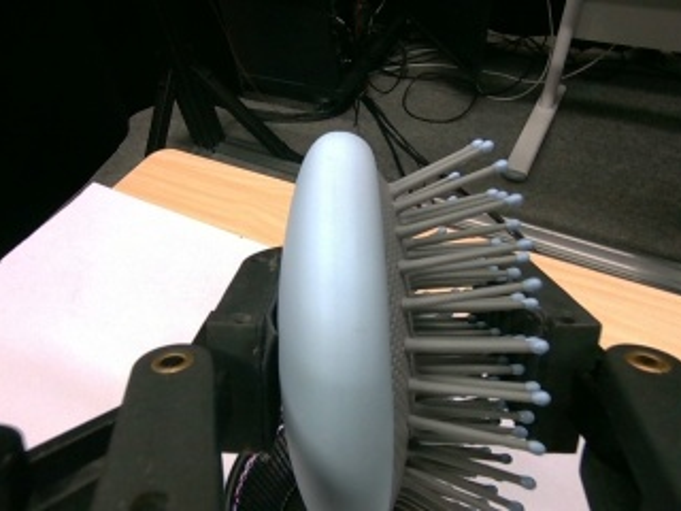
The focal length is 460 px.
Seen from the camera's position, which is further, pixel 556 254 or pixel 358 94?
pixel 358 94

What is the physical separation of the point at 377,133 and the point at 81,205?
121.4 centimetres

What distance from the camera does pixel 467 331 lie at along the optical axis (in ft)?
0.300

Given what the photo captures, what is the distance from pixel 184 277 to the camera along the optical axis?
40.3cm

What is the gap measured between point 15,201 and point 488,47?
1700mm

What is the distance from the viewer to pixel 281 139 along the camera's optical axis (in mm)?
1503

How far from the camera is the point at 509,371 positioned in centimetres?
8.4

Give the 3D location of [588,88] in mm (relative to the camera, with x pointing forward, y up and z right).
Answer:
(1612, 589, 874)

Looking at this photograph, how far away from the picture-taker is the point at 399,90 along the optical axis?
1715 mm

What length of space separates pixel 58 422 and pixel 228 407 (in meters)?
0.326

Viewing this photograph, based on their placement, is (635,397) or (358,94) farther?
(358,94)

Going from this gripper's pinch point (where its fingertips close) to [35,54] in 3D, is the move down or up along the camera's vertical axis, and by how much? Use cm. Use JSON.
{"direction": "up", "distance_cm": 43.4}

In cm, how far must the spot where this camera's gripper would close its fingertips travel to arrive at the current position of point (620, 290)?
34.4

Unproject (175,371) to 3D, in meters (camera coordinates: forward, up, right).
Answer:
(0.067, -0.017, -0.024)

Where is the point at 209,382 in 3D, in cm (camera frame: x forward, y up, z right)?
(6.5, -1.8, -1.8)

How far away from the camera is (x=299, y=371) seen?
0.228 ft

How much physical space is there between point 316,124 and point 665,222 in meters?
1.110

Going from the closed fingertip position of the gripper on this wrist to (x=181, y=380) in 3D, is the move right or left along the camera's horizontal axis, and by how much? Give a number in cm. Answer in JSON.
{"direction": "left", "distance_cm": 3.2}

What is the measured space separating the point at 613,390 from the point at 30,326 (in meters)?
0.436

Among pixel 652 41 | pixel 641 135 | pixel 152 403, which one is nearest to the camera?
pixel 152 403

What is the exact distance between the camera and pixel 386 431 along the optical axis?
0.229 feet

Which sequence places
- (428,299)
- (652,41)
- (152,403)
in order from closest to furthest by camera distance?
(152,403) → (428,299) → (652,41)

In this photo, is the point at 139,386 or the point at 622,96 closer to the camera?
the point at 139,386

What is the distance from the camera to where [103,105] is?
118.6 cm

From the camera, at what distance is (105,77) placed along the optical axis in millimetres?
1165

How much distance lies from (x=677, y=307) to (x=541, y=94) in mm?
1365

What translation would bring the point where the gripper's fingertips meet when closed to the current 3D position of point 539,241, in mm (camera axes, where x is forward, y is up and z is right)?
(1103, 43, 516)
